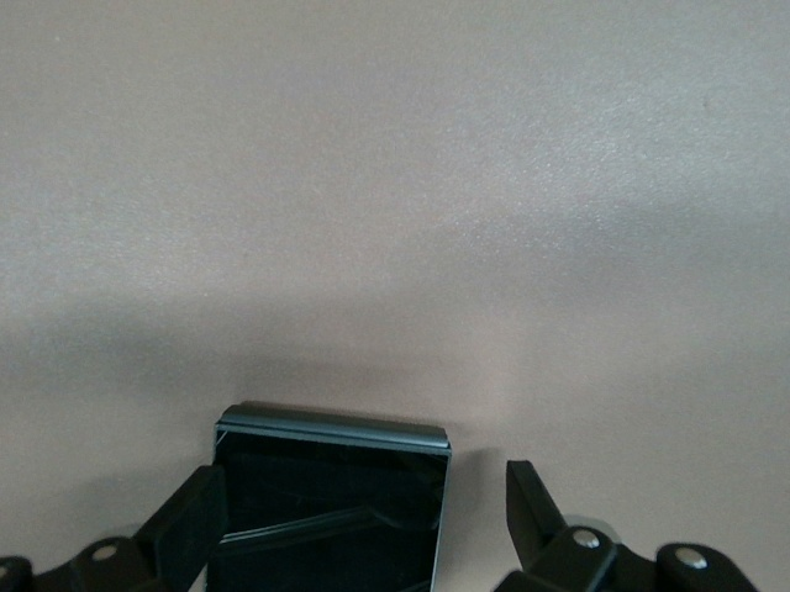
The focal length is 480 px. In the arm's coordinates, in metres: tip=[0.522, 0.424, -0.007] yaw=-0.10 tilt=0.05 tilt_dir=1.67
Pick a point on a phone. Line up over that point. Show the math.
Phone: at (331, 500)
Spot straight below the gripper: (366, 471)
Offset right in the picture ≈ -0.009 m
Offset up in the picture ≈ 0.000 m
Picture right, in the arm's axes = (cos(yaw), sin(yaw)) = (cos(-0.10), sin(-0.10)) = (0.995, -0.100)
Picture up, in the arm's axes = (-sin(yaw), cos(yaw)) = (0.100, 0.995)
Move = offset right × picture right + offset up × picture up = -0.009 × (0.995, -0.100) + 0.000 × (0.100, 0.995) = (-0.009, 0.001) m
New position = tip + move = (0.522, 0.424) + (-0.009, 0.001) = (0.513, 0.425) m
Length of the move = √((-0.009)² + 0.001²) = 0.009 m
Lined up before moving (within 0.02 m)? 0.009 < 0.02, so yes
